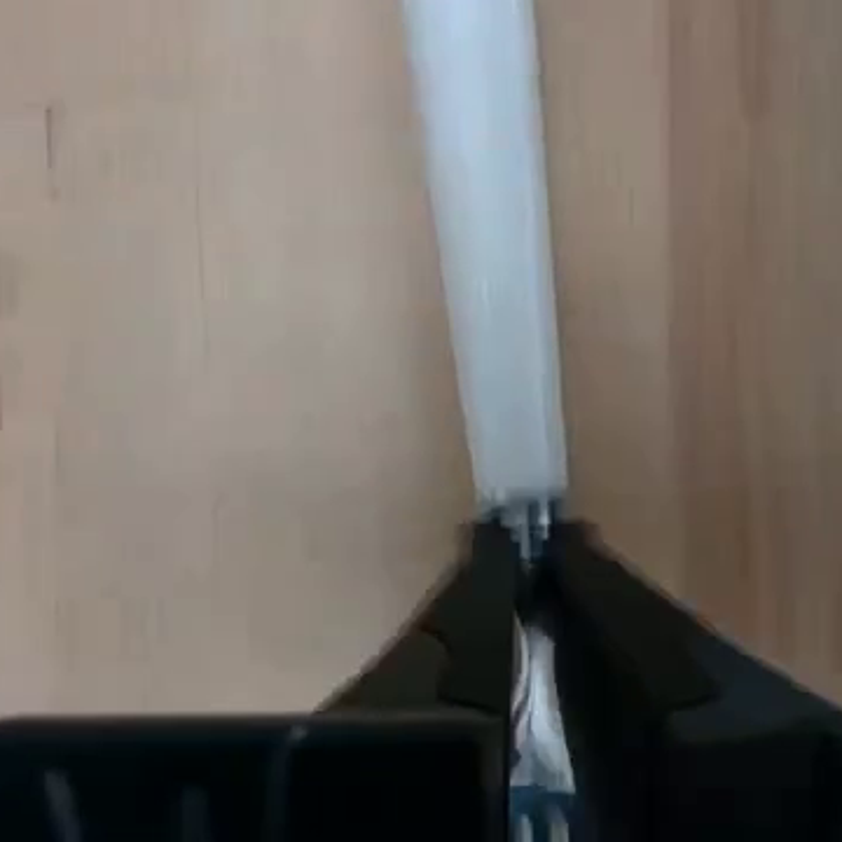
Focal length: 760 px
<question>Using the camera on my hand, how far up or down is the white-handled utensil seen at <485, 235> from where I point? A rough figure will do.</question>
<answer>Nudge it 0.04 m up.</answer>
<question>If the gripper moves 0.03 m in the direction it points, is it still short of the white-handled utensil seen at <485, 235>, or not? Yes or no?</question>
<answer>no</answer>
